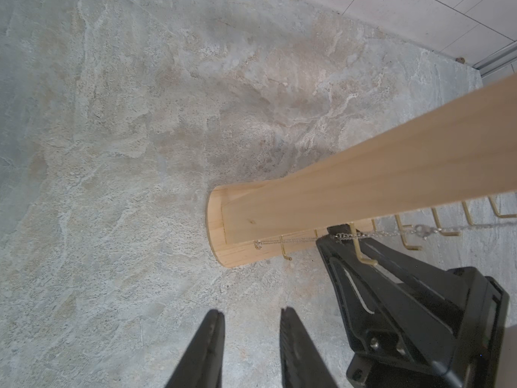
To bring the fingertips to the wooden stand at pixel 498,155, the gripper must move 2.6 inches to the right, 2.4 inches up and 0.0 inches back.
